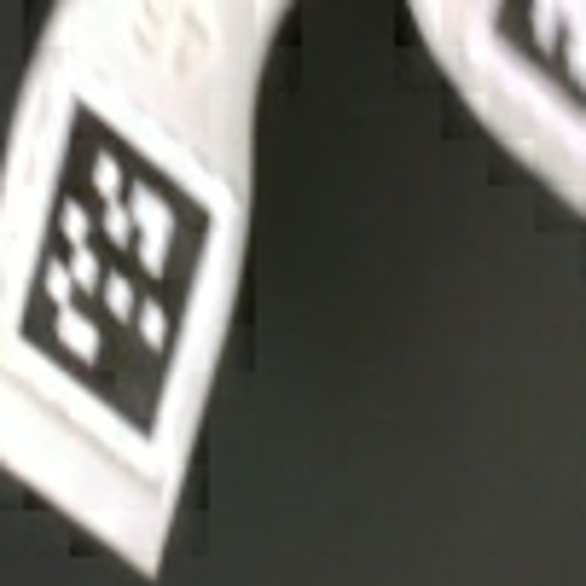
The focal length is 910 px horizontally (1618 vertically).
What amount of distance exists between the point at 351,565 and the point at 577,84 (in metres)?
0.072

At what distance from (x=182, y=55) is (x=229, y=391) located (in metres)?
0.057

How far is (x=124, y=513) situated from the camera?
12.1cm

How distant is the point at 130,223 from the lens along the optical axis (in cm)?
11.4

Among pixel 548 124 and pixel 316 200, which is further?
pixel 316 200

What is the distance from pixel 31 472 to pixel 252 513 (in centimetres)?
5.6

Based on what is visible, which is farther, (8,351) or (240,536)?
(240,536)

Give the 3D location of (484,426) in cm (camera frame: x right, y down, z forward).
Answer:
(3.4, 1.3, 17.0)

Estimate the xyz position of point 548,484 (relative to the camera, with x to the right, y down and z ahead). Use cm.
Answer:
(4.5, 1.9, 17.4)

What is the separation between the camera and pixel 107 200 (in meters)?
0.113

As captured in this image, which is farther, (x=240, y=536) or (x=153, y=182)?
(x=240, y=536)

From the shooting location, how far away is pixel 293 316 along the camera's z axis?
16.1cm

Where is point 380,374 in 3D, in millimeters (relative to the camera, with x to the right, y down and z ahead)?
(15, 8, 165)

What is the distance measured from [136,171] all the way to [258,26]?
0.018 metres

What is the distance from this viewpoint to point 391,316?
163 mm

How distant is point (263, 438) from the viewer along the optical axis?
0.538 ft

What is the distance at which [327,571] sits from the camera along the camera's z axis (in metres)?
0.171

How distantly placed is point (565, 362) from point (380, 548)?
0.037 meters

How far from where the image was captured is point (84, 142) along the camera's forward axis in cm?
11.1

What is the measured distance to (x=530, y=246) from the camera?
0.165 meters
